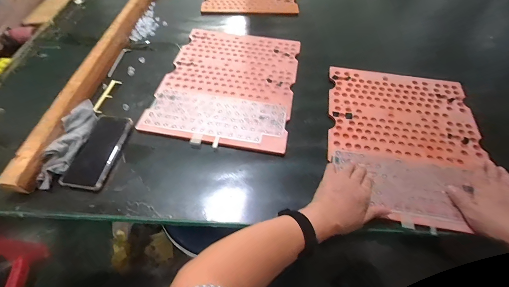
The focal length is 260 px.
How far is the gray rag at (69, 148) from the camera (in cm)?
53.0
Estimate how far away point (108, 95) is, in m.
0.630
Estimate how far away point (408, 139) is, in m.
0.524
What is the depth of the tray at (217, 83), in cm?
65.5
